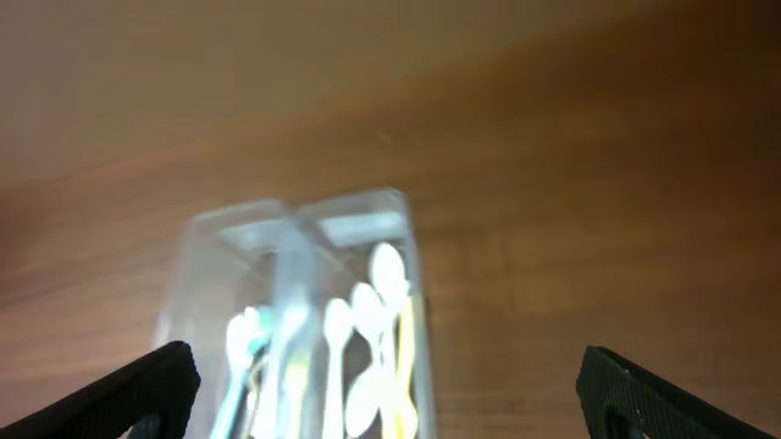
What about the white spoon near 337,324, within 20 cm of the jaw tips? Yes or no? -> no
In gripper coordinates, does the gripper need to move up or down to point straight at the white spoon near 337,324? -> down
